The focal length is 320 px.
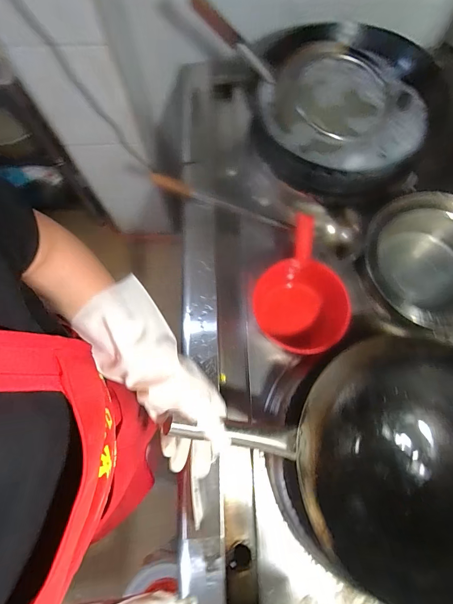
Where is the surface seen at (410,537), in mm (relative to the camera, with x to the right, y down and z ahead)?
(282, 358, 496)

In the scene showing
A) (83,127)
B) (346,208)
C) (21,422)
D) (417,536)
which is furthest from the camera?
(83,127)

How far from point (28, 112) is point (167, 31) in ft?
1.491

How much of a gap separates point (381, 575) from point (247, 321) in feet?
1.510

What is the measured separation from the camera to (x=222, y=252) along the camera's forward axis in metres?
0.803

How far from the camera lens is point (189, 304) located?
26.81 inches

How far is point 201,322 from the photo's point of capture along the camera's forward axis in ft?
2.196

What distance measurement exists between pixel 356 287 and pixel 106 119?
0.808 meters

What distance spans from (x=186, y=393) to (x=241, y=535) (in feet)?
1.250

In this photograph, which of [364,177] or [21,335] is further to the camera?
[364,177]

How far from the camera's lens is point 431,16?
81.9 centimetres

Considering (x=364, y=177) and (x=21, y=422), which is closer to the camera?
(x=21, y=422)

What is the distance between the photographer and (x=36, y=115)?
0.908 metres

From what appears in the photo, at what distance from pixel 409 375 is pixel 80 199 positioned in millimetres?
1412

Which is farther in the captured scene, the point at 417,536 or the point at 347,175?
the point at 347,175

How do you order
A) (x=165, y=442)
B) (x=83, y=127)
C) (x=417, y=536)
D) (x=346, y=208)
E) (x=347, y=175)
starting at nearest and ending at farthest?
(x=165, y=442)
(x=417, y=536)
(x=347, y=175)
(x=346, y=208)
(x=83, y=127)

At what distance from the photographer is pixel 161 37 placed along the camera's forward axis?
2.972 ft

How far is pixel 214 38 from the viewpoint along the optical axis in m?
0.872

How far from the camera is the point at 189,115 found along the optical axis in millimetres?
985

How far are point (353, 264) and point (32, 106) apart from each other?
3.115 feet

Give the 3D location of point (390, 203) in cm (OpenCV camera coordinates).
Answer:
(36.6, -22.0, 69.4)

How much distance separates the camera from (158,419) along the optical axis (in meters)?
0.435

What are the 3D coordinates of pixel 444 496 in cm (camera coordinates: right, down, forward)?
(35.0, 31.1, 51.5)
